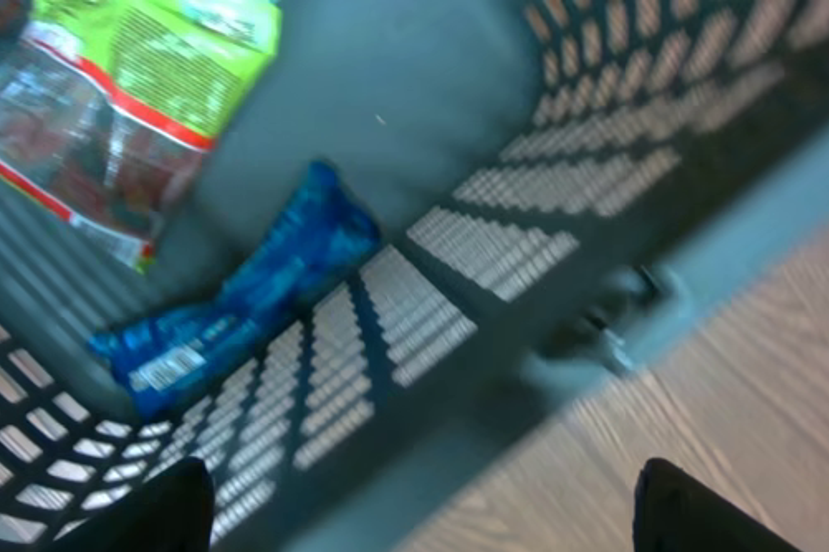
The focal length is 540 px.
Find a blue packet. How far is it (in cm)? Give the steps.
Pixel: (187, 346)
Endpoints: (122, 385), (353, 203)
Apparent size = √((353 - 122)² + (385 - 203)²) = 294 px
Physical size ≈ 17.6 cm
Depth = focal length · physical size / apparent size = 540 · 17.6 / 294 = 32.3 cm
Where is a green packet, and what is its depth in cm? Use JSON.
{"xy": [91, 121], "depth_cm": 27.9}
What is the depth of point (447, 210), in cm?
30.0
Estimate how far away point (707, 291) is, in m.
0.10
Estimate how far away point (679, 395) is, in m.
0.41
